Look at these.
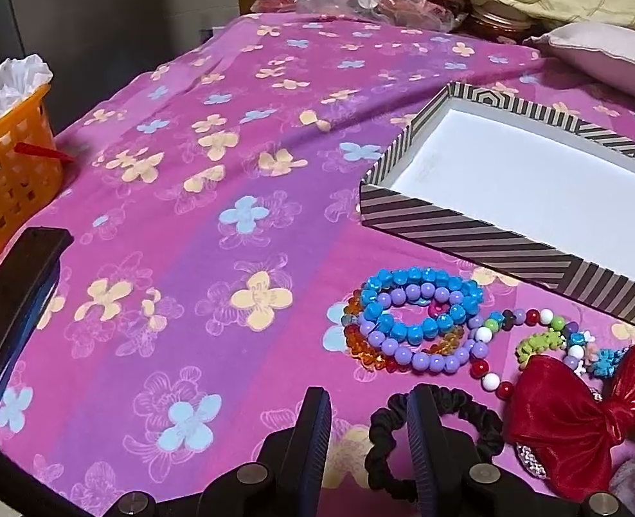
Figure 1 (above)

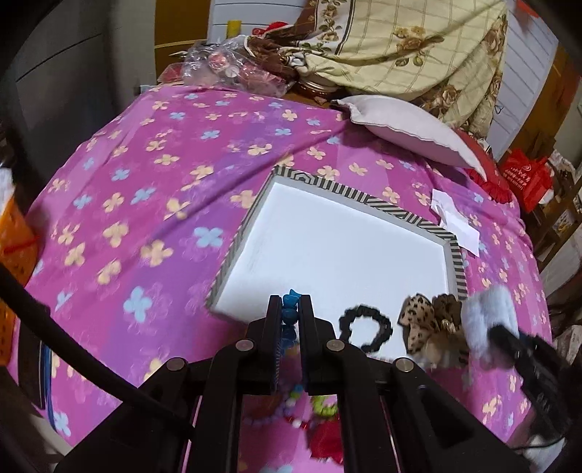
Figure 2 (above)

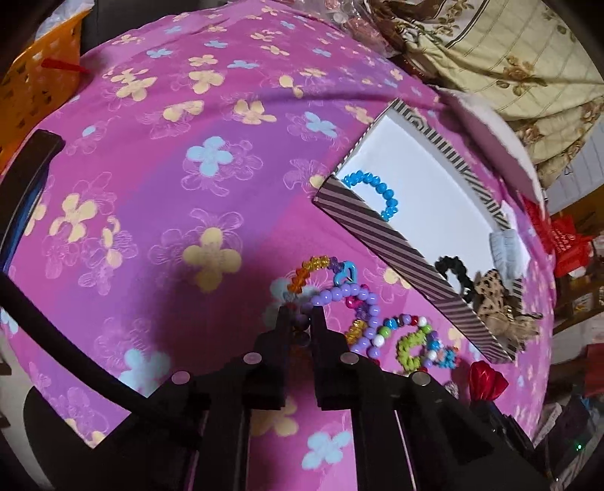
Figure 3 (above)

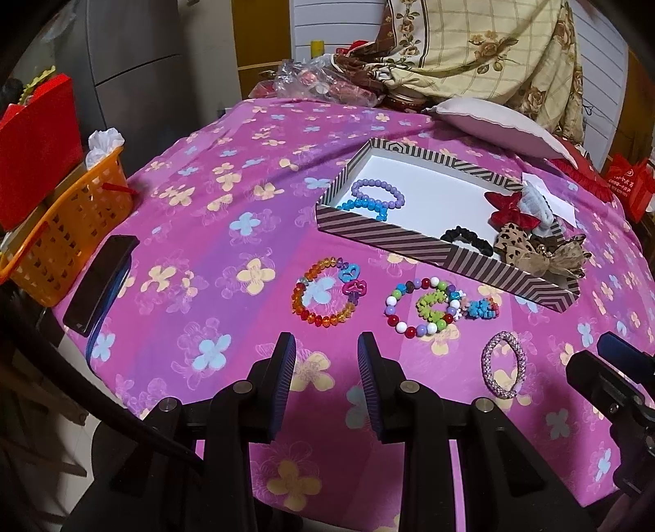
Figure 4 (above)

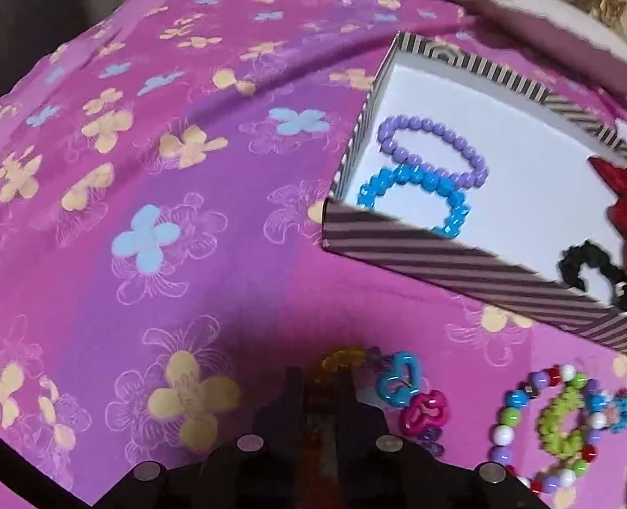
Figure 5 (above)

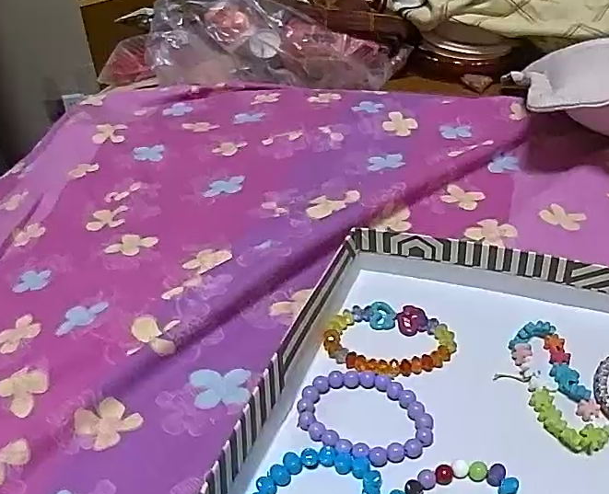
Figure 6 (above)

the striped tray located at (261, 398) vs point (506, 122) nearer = striped tray located at (261, 398)
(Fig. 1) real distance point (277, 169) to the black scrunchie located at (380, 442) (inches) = 9.8
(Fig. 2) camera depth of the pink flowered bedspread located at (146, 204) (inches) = 10.8
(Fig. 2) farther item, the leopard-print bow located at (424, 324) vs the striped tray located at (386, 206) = striped tray
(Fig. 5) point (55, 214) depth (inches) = 6.3
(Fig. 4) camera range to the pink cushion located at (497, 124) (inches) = 15.9
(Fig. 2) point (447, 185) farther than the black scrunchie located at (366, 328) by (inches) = 8.5
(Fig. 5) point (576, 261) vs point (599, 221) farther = point (599, 221)
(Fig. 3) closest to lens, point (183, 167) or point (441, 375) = point (183, 167)
